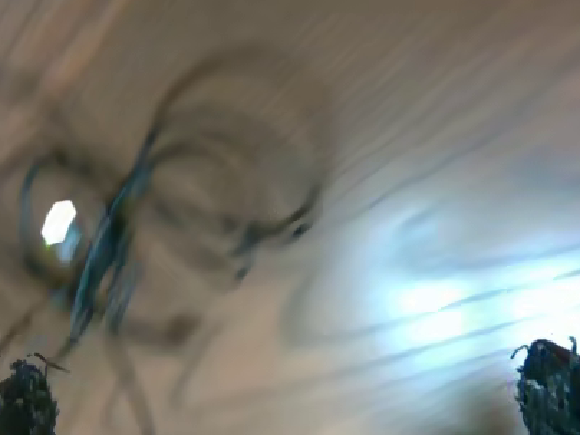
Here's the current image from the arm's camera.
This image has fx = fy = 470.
> The spot at (x=457, y=160) and the spot at (x=404, y=339): which is further from the camera? Use a full sentence.
For the spot at (x=457, y=160) versus the spot at (x=404, y=339), the deeper object is the spot at (x=404, y=339).
> Which of the spot at (x=402, y=418) and the spot at (x=13, y=409) is the camera farther from? Use a full sentence.
Comparing the spot at (x=13, y=409) and the spot at (x=402, y=418), the more distant object is the spot at (x=402, y=418).
> Which of these is closer to the viewer: the spot at (x=72, y=352) or the spot at (x=246, y=49)? Use a full sentence.
Between the spot at (x=72, y=352) and the spot at (x=246, y=49), the one that comes first in depth is the spot at (x=246, y=49).
> 0.091 m — is the spot at (x=359, y=5) closer than that to the camera? Return a boolean.
False
